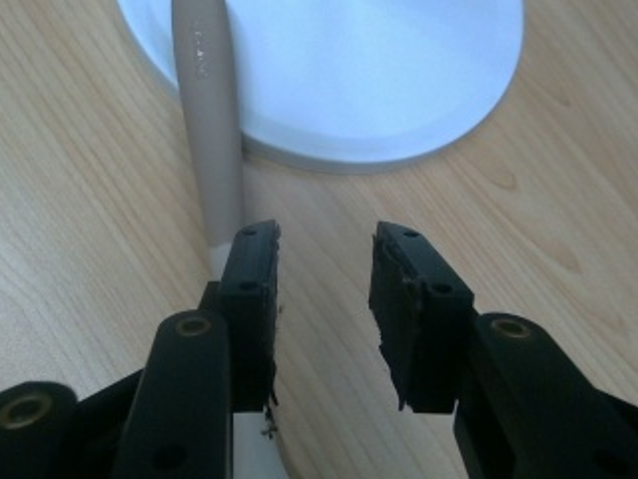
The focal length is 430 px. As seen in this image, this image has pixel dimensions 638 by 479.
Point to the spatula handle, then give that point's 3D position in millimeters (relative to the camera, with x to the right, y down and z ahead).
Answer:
[210, 120], at (-42, -45, 163)

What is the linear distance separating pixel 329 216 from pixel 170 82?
8.9 cm

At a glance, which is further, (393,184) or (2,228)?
(393,184)

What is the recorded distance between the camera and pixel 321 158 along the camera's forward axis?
18.8 centimetres

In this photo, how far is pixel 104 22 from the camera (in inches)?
7.27

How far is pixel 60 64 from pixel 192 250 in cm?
9.8

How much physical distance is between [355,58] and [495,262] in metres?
0.116

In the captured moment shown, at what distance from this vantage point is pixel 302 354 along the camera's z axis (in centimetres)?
17.7

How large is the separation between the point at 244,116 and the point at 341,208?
58 millimetres

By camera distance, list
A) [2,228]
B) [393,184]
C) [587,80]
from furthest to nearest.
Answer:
[587,80] > [393,184] > [2,228]

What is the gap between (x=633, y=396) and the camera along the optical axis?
0.216 m

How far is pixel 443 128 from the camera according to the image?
8.22 inches

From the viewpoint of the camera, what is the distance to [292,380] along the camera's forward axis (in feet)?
0.570

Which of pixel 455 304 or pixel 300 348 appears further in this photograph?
pixel 300 348

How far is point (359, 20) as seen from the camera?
0.693 feet

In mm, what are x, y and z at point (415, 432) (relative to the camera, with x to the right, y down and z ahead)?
(40, 80, 183)

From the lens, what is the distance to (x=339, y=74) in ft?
0.659

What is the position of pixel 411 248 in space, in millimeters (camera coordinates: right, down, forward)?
(19, 2, 91)
